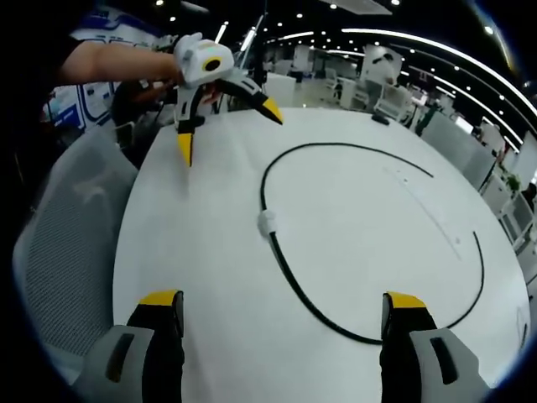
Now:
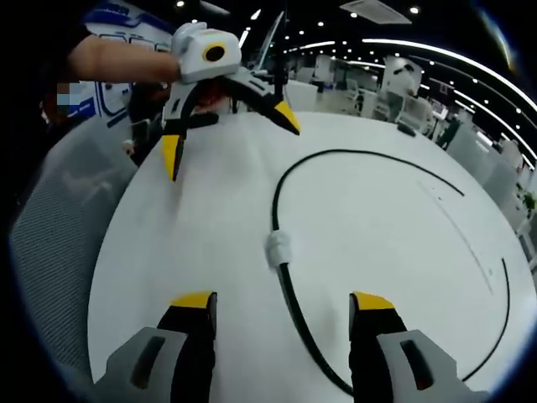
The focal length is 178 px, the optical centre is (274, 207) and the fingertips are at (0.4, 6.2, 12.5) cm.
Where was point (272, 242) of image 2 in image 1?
[262, 219]
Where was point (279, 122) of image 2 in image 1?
[267, 115]
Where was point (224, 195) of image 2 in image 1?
[219, 186]
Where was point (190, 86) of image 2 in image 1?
[193, 90]
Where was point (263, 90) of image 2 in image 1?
[252, 89]
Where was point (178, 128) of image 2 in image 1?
[188, 127]
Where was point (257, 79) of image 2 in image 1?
[248, 79]
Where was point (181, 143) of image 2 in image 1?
[192, 140]
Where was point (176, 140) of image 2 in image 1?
[189, 137]
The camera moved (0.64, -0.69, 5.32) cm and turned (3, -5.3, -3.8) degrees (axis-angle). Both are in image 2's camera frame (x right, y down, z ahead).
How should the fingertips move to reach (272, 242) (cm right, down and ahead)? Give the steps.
Same point in image 1: (262, 219)
Lens distortion: small
Corrected for the turn = (262, 219) rotated by (-3, 5.3, 3.8) degrees = (277, 228)
Disparity in y = 228 − 242 = -14 px
Pixels from centre = 228 − 207 = 21 px
Depth = (focal length × move down − pixels from centre × move ahead) ÷ disparity = (178 × (-0.69) − 21 × 5.32) ÷ (-14) = (-122.82 − 111.72) ÷ (-14) = -234.54 ÷ (-14) = 16.8 cm
Right of the camera = (x − centre x) × depth ÷ focal length = (272 − 274) × 16.8 ÷ 178 = -0.2 cm
Down from the camera = (y − centre y) × depth ÷ focal length = (242 − 207) × 16.8 ÷ 178 = 3.3 cm
From the fingertips = (right, down, depth) − fingertips = (-0.2, 3.3, 16.8) − (0.4, 6.2, 12.5) = (-0.6, -2.9, 4.3) cm
Would the fingertips close on that exact spot? no
